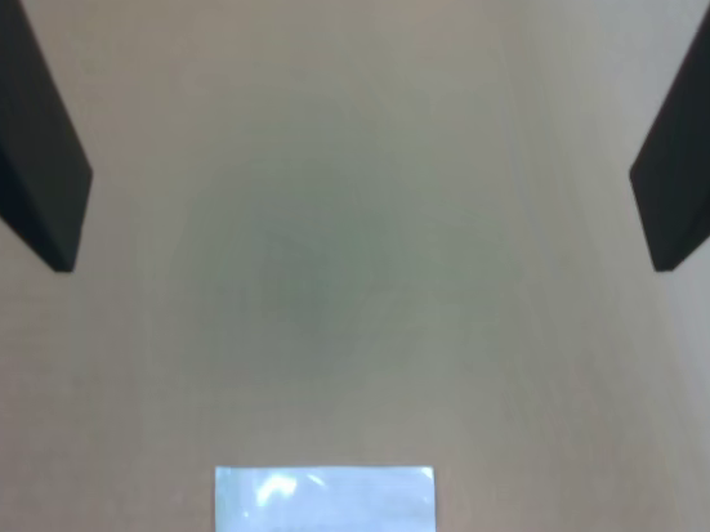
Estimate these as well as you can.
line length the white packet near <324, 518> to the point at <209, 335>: 7.4 centimeters
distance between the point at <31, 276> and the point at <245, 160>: 9.2 centimeters
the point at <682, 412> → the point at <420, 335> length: 9.6 centimeters
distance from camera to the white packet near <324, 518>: 25.4 centimeters
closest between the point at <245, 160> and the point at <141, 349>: the point at <141, 349>
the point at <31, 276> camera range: 28.3 centimeters
